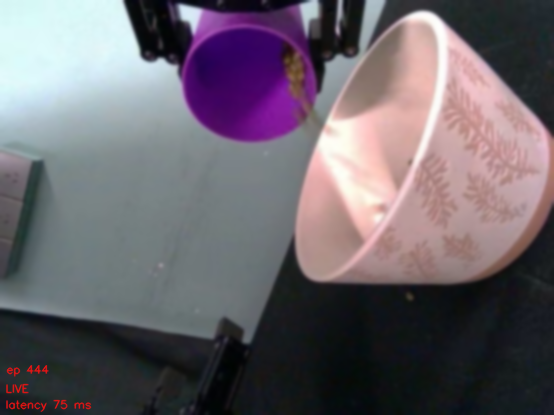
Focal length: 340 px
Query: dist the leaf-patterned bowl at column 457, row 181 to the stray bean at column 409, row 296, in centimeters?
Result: 11.5
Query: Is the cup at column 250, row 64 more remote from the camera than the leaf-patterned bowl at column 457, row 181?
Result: yes
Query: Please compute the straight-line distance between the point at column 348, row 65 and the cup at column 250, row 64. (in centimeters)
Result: 65.2
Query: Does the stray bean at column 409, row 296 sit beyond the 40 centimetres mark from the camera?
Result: no
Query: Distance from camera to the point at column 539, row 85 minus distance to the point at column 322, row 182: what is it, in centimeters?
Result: -5.8
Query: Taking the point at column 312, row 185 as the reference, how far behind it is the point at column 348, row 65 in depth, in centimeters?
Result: 52.0
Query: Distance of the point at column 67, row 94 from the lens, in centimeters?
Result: 68.2
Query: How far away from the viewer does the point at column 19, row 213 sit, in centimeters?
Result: 70.3
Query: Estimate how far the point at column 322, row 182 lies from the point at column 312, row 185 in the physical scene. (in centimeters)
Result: 0.7
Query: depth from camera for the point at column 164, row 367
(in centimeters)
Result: 72.3
